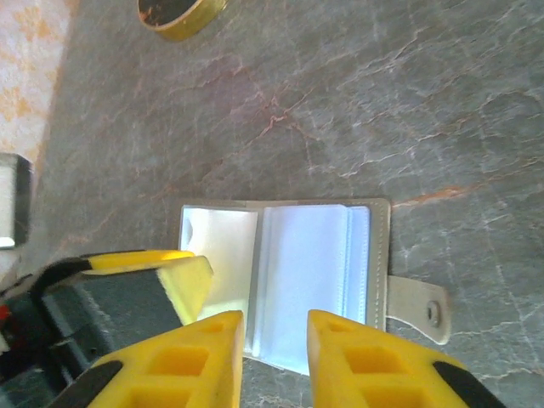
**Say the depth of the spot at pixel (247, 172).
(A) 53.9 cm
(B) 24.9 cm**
B

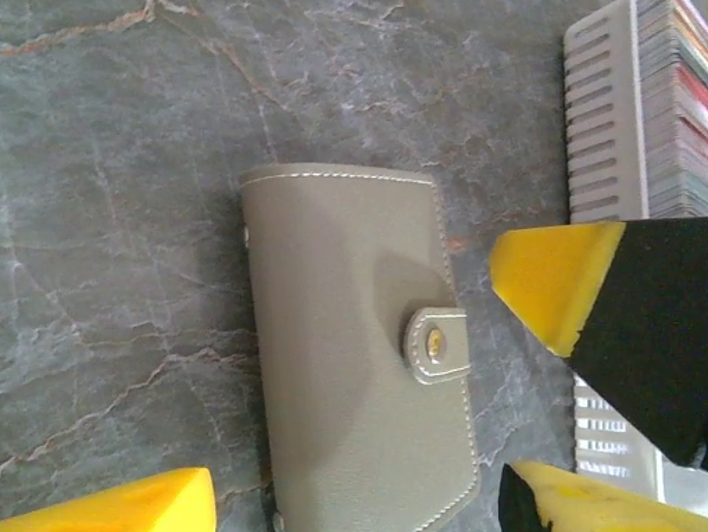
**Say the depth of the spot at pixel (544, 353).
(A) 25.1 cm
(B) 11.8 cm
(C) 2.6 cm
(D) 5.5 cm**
A

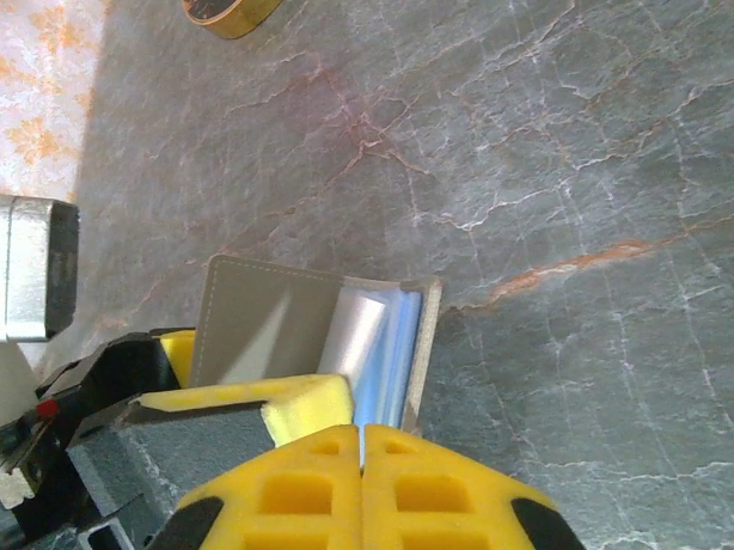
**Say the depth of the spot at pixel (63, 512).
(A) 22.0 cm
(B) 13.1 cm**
B

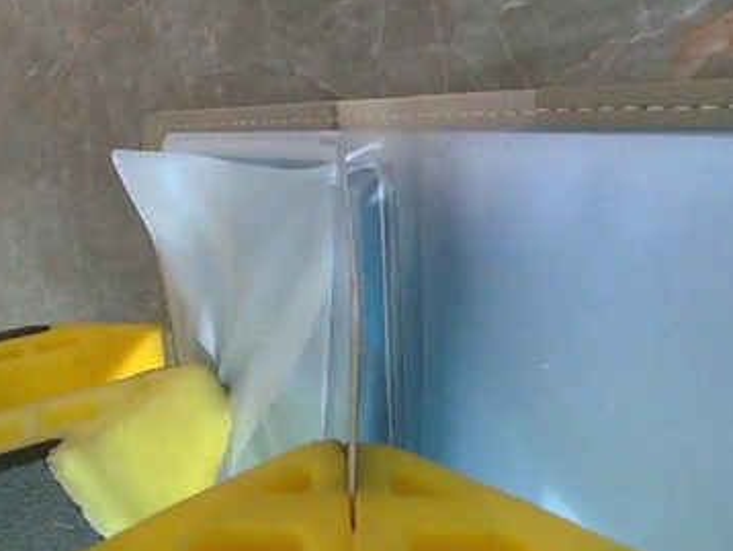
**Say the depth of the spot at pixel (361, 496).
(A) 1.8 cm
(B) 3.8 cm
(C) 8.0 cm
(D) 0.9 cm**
C

